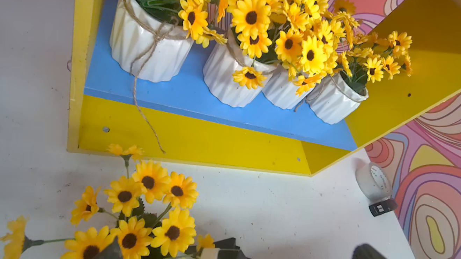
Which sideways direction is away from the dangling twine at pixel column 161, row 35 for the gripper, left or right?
right
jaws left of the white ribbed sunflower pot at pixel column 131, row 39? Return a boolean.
false
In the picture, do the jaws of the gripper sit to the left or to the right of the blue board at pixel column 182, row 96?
right
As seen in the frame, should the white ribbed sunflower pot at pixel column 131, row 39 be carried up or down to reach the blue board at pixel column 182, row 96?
down
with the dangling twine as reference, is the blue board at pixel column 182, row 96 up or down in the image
down
